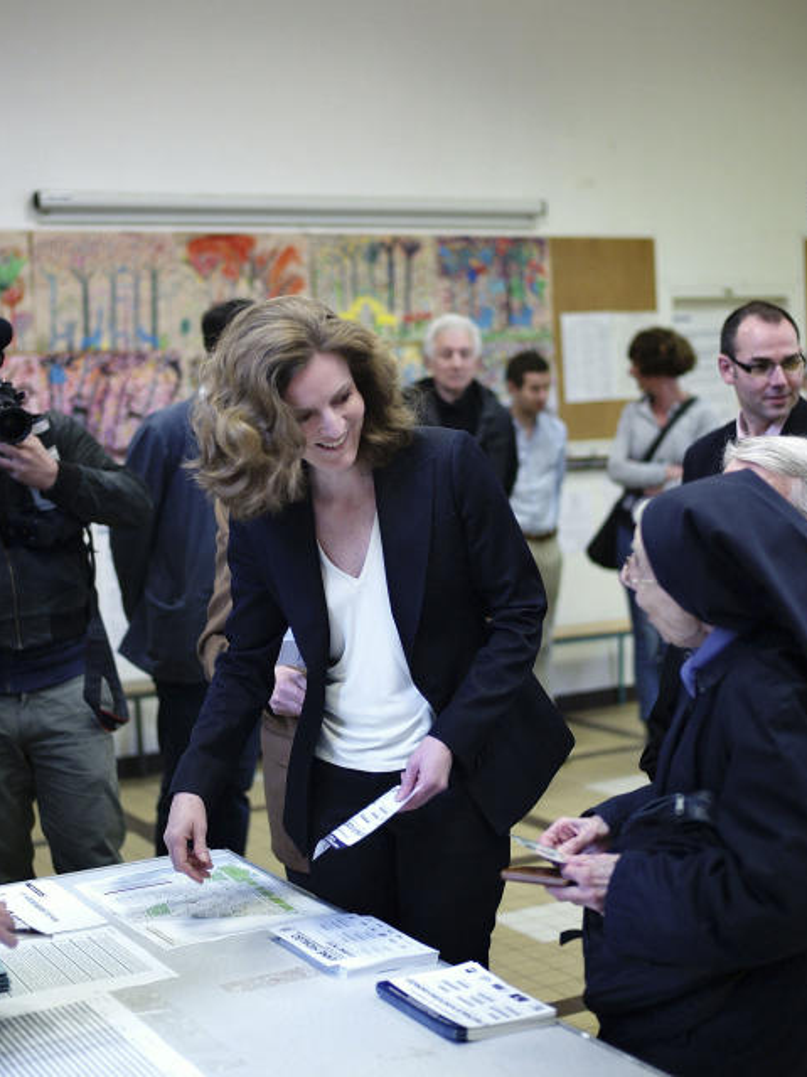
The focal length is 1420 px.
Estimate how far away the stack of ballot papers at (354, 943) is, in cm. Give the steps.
Endpoints: (279, 945), (426, 945)
Real span ≈ 20.7 cm
Apparent span = 426 - 279 = 147 px
Distance = focal length · real span / apparent span = 1420 · 20.7 / 147 = 200.0 cm
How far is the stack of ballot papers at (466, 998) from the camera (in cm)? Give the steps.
Endpoints: (376, 984), (556, 1016)
Real span ≈ 22.6 cm
Apparent span = √((556 - 376)² + (1016 - 984)²) = 183 px
Distance = focal length · real span / apparent span = 1420 · 22.6 / 183 = 175.4 cm
